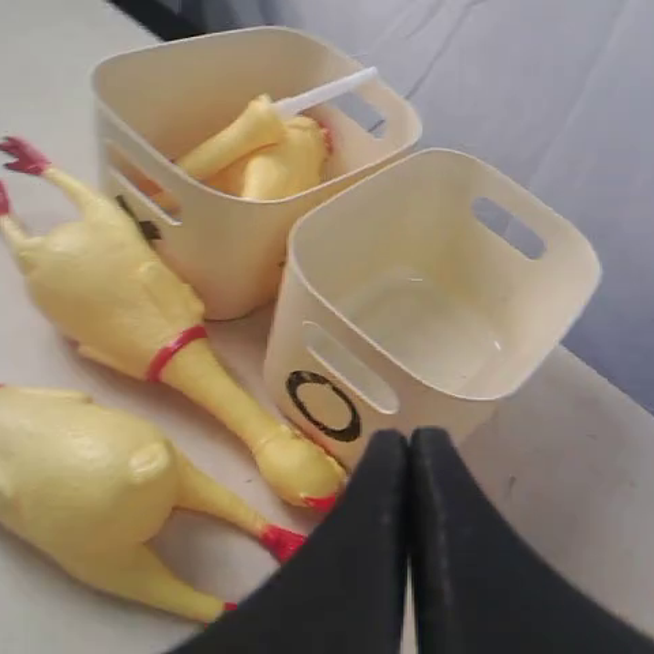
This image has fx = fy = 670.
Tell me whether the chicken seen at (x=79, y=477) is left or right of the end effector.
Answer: left
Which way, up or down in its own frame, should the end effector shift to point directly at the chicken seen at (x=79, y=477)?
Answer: down
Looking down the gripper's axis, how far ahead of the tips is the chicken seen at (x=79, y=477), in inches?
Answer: 8.2
